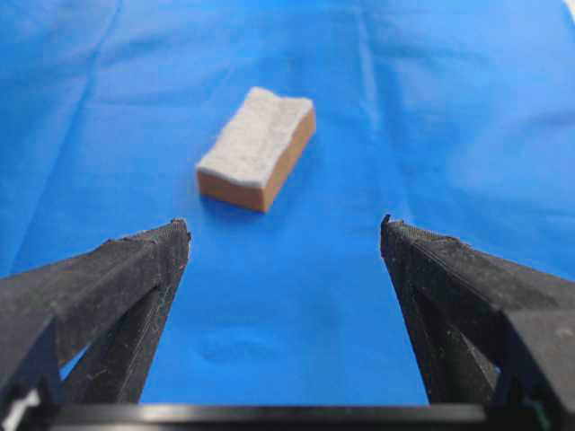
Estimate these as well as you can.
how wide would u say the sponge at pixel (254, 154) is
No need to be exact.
6 cm
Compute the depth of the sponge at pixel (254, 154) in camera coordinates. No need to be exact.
43 cm
